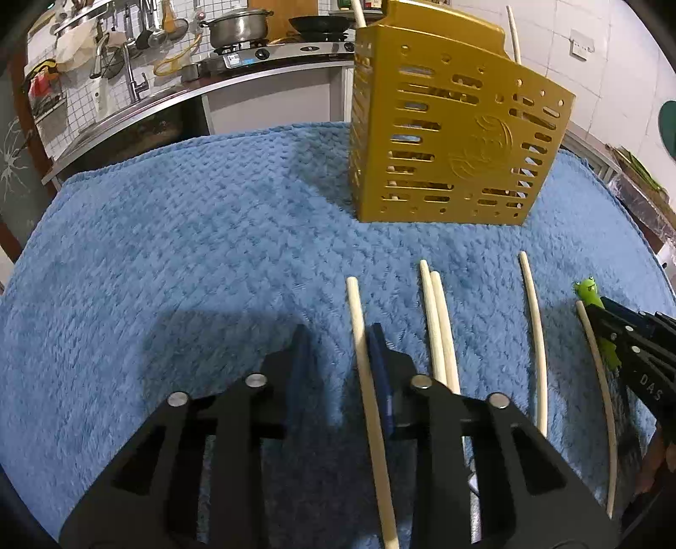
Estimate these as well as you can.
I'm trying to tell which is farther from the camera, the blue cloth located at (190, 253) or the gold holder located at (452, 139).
blue cloth

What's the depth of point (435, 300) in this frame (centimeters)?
13.6

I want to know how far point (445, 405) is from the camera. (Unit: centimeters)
6.4

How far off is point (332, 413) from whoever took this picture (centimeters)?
10.2

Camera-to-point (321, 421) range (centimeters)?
10.0

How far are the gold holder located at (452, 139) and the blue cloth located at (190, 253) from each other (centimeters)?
18.3

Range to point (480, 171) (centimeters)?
14.8

